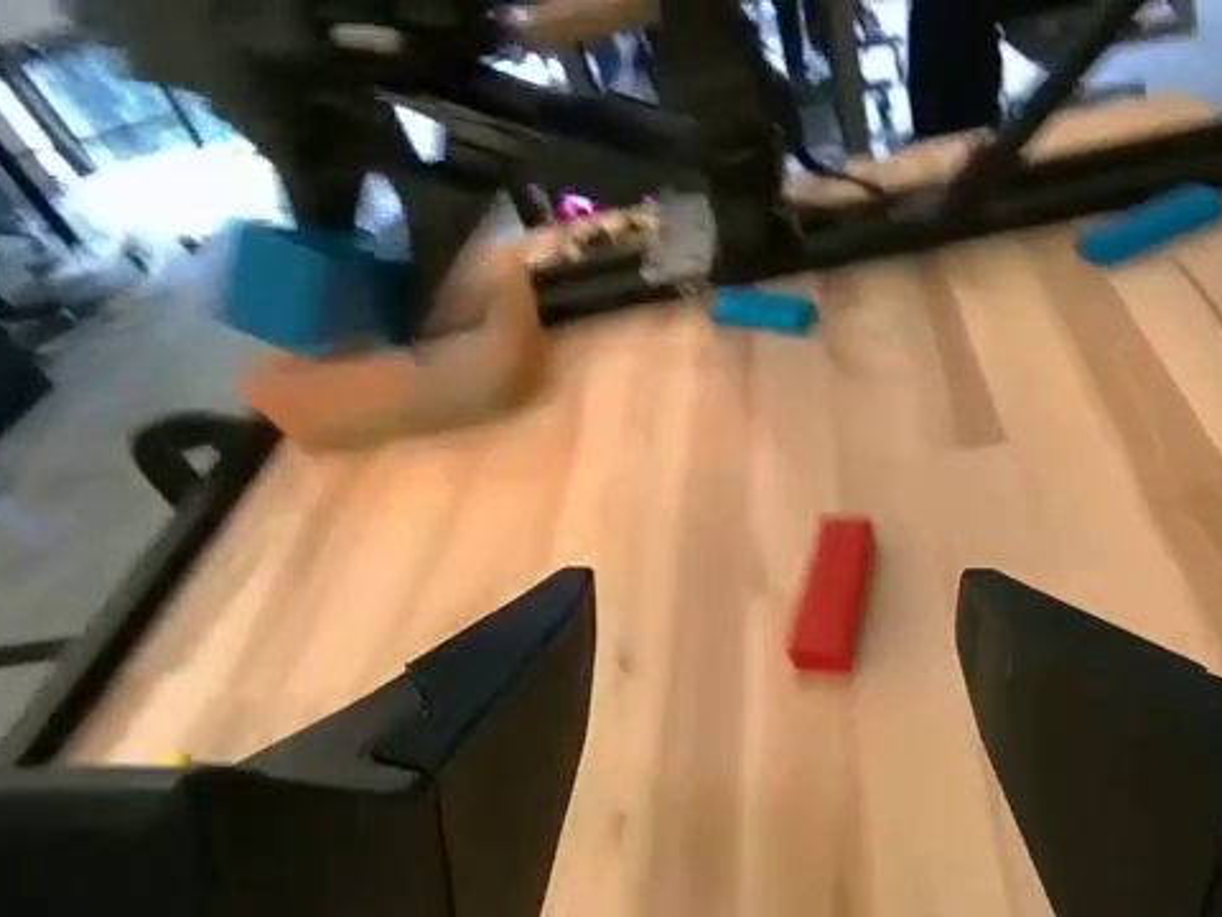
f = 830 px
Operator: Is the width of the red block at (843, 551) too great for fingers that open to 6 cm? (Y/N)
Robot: N
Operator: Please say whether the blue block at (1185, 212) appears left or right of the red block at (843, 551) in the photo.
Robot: Right
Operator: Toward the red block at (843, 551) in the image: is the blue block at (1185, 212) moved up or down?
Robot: Down
